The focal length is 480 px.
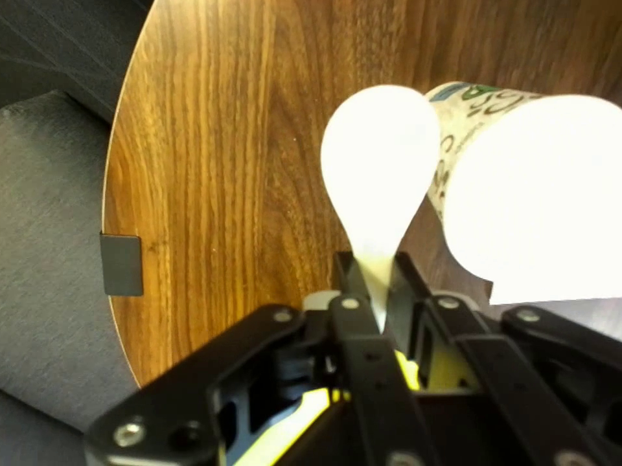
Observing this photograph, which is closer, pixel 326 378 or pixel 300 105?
pixel 326 378

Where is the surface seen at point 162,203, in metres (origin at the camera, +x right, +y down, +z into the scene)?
(-0.100, -0.020, 0.315)

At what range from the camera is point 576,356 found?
0.109 m

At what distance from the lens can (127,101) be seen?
0.282 m

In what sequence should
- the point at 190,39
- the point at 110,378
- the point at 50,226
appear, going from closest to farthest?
the point at 190,39 → the point at 50,226 → the point at 110,378

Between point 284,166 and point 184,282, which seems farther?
point 184,282

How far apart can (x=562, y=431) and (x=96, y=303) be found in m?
1.144

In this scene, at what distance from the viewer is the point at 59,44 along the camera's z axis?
1201 mm

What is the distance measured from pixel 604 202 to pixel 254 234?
0.205 metres

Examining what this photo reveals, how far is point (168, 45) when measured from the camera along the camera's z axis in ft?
0.889

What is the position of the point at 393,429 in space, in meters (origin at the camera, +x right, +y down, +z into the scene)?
(0.013, 0.031, 0.075)

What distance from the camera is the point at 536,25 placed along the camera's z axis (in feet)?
0.947

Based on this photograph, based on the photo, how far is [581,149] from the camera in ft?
0.667

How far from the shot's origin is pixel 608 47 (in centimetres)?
30.0

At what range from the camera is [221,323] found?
36.5cm

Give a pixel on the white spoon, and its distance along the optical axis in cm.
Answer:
(381, 155), 15.7 cm

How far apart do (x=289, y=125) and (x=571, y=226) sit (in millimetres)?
166

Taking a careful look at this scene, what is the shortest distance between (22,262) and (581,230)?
1091mm
